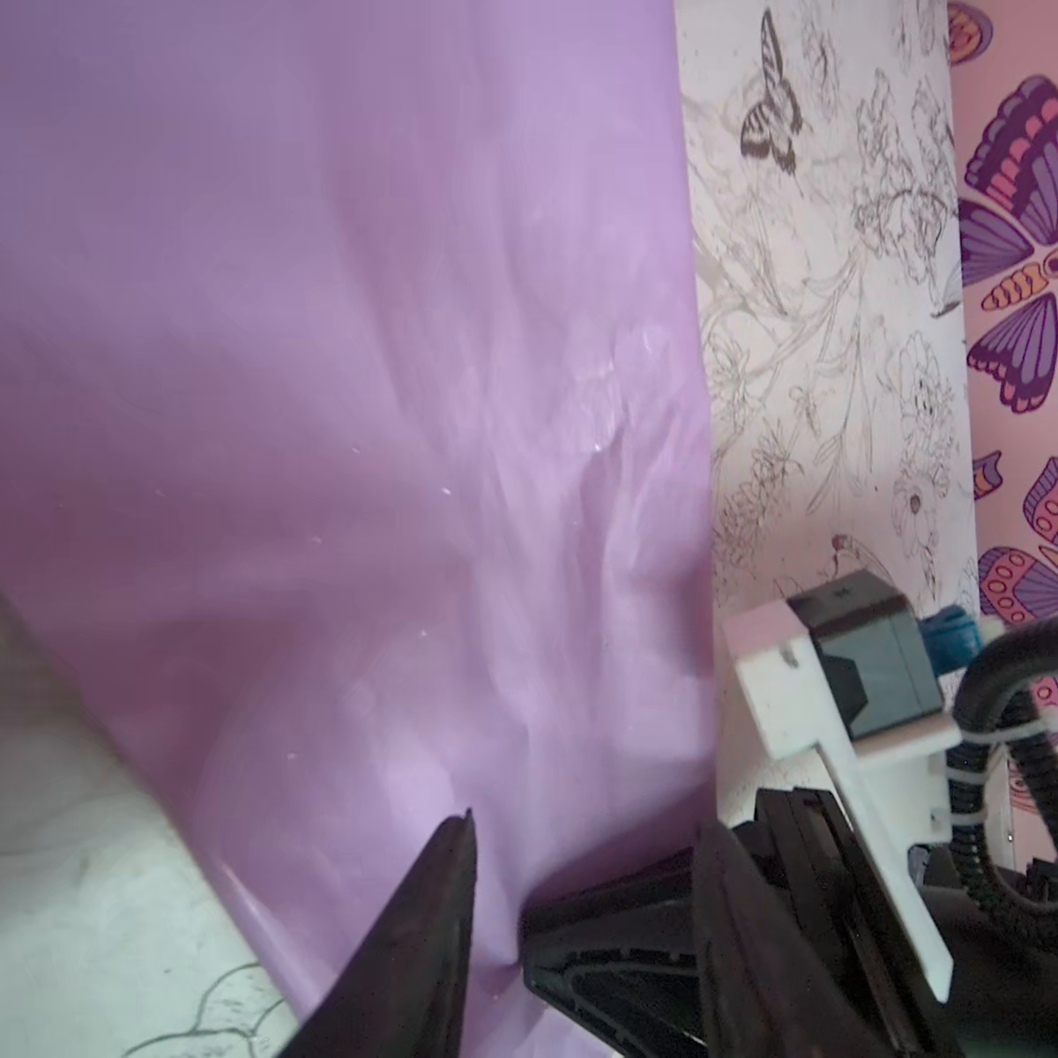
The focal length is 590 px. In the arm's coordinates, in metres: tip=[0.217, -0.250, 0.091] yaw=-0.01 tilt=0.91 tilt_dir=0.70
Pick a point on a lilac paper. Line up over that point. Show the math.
Lilac paper: at (118, 372)
Going straight down, the gripper lands at: (351, 749)
Gap right in the picture ≈ -0.051 m
Gap up in the picture ≈ 0.080 m
Picture right, in the arm's axes = (cos(yaw), sin(yaw)) = (cos(-0.01), sin(-0.01)) = (1.000, -0.010)
Picture up, in the arm's axes = (-sin(yaw), cos(yaw)) = (0.010, 1.000)
Move = gap right × picture right + gap up × picture up = -0.051 × (1.000, -0.010) + 0.080 × (0.010, 1.000) = (-0.050, 0.081) m
Target = tip + move = (0.217, -0.250) + (-0.050, 0.081) = (0.167, -0.169) m
Distance to move = √((-0.050)² + 0.081²) = 0.095 m
Lined up before the move (within 0.02 m)? 0.095 ≥ 0.02, so no
